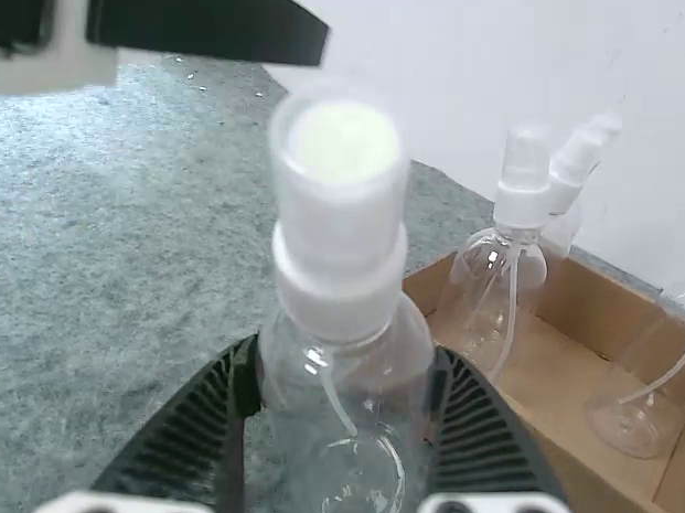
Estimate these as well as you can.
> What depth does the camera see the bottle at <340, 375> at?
The depth is 0.11m.
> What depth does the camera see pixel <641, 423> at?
The depth is 0.29m.
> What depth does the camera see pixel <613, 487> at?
The depth is 0.19m.
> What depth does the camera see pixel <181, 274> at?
The depth is 0.33m.
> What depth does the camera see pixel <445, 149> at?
The depth is 0.56m.
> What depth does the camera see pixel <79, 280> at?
The depth is 0.31m.
